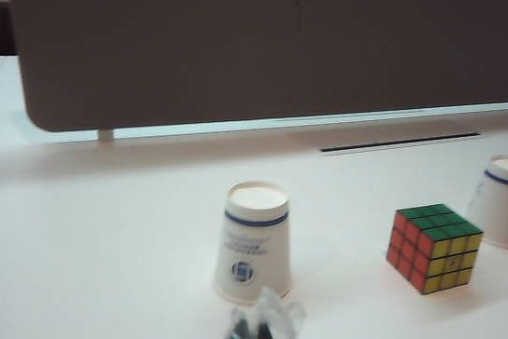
Pushing the puzzle cube at pixel (434, 241) from its right side in the image, would it travel toward the edge or the middle of the photo? Answer: The middle
To move the paper cup at pixel (501, 204) away from the middle of the image, do I slide it left or right? Answer: Right
